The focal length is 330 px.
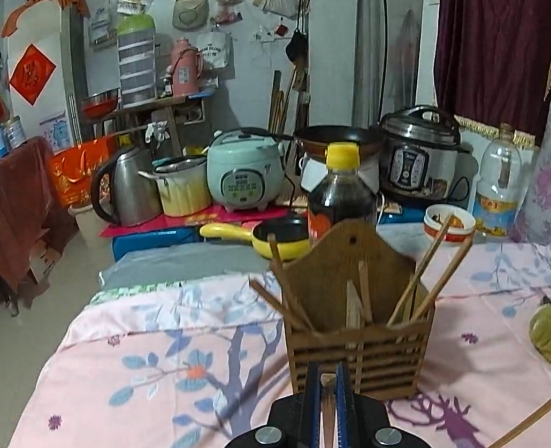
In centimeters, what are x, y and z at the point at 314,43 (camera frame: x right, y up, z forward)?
(20.0, 120.9, 193.6)

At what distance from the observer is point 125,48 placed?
1.66 m

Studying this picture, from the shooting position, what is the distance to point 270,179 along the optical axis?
88.3cm

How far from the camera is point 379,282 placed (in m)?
0.33

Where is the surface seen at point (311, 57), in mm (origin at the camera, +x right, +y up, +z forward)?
(188, 1119, 1982)

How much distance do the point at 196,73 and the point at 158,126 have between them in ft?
1.28

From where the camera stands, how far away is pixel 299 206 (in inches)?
36.18

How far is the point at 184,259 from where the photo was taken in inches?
28.55

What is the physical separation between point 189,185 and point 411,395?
2.550 feet

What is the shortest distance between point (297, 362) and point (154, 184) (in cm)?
78.8

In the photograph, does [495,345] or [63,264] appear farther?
[63,264]

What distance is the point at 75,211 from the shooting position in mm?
1696

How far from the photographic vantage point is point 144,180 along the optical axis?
90.7cm

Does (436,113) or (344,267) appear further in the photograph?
(436,113)

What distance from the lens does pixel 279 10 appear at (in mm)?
1944

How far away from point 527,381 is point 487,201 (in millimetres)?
467

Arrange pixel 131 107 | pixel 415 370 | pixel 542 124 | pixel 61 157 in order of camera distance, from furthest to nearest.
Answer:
pixel 131 107 > pixel 61 157 > pixel 542 124 > pixel 415 370

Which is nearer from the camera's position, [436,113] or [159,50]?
[436,113]

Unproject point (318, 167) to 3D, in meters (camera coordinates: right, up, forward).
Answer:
(0.110, 0.153, 0.875)

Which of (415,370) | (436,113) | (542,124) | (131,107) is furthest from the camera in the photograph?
(131,107)

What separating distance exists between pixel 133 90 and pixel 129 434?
1.99 meters

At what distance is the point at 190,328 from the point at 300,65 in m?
2.06

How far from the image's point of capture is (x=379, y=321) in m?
0.34
